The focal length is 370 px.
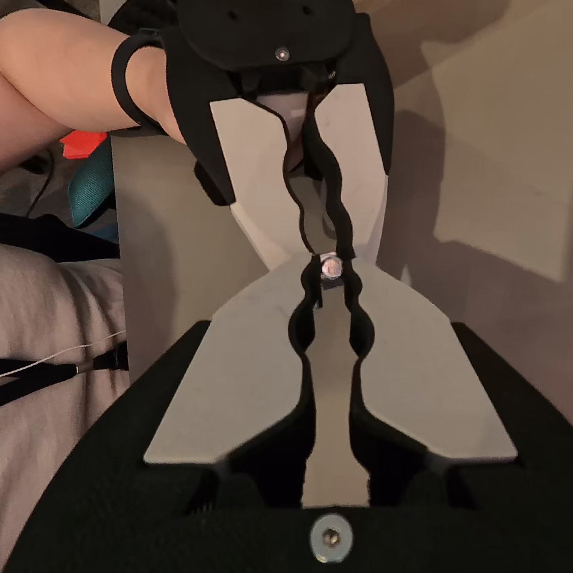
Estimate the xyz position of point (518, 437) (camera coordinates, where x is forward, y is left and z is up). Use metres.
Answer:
(0.063, -0.043, -0.028)

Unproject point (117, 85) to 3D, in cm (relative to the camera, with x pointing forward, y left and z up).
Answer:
(26.9, 11.2, 13.8)

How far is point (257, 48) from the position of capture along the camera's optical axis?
0.148m

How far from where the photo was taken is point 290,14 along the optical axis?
0.150m

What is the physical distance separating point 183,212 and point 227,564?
320 mm

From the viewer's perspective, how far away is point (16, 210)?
2186 millimetres

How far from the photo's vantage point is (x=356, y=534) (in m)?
0.051

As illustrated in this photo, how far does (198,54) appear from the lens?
0.480 ft

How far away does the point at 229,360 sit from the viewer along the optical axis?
0.088m

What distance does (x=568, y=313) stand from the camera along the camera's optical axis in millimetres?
168

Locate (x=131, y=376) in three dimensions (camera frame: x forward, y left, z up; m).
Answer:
(0.371, 0.140, -0.083)

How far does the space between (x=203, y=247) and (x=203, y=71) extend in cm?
18.6

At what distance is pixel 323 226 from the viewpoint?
0.258 m

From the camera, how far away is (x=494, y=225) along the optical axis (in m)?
0.190
